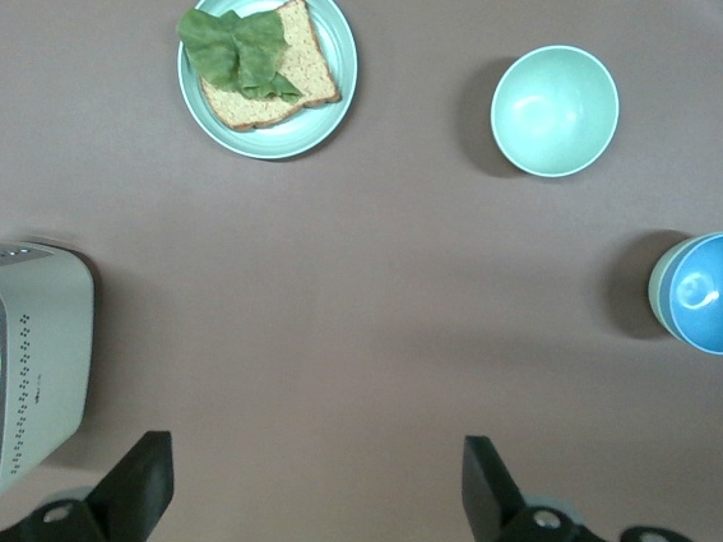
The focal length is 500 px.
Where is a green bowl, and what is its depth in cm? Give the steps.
Pixel: (554, 114)
Edges: (555, 46), (555, 176)
Apparent size = 176 - 46 = 130 px
True size ≈ 13.4 cm
Depth = focal length × true size / apparent size = 500 × 13.4 / 130 = 51.5 cm
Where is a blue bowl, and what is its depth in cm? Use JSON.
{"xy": [700, 283], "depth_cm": 58.1}
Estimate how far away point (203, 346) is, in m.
0.62
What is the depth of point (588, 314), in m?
0.61
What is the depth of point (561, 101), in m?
0.56
